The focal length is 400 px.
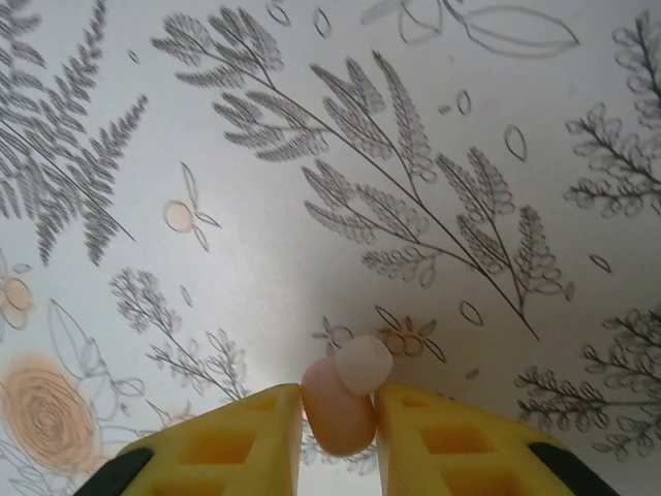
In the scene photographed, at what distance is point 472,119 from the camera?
0.268ft

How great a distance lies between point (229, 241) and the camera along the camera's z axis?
0.334ft

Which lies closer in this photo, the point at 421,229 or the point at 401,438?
the point at 401,438

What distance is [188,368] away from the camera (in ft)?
0.371

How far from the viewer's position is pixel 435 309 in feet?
0.299

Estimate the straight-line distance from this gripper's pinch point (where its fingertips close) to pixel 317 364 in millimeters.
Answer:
10

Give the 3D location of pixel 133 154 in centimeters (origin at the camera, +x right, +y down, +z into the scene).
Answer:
(-5.2, -2.4, 10.5)

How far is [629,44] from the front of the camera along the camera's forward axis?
72mm

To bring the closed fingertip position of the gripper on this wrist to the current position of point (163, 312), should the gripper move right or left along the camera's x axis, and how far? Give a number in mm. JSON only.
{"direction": "left", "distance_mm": 48}

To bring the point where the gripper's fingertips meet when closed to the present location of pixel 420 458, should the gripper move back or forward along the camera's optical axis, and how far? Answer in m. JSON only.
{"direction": "back", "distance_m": 0.033}

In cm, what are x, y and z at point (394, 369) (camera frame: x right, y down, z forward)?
(1.4, 2.9, 9.6)

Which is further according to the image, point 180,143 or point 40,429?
point 40,429

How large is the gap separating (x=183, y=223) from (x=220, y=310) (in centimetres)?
2.5

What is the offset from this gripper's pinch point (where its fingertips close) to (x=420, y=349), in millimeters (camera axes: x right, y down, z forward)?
(19, -12, 1)

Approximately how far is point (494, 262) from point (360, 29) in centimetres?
5.7

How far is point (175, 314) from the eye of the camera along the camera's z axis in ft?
0.364

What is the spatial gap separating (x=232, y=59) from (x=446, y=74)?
48mm

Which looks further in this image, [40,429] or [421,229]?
[40,429]

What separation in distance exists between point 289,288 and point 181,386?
47 mm

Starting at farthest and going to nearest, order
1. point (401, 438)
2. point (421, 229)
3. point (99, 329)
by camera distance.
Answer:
point (99, 329)
point (421, 229)
point (401, 438)

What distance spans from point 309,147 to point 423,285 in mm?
41

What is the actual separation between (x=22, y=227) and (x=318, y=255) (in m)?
0.094

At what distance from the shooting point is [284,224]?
97 millimetres

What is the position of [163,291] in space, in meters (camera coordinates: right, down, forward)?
(-0.047, 0.012, 0.110)

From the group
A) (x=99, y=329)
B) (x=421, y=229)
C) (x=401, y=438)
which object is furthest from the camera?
(x=99, y=329)

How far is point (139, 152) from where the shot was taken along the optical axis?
0.104m

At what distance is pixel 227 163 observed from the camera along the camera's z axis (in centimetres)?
9.8
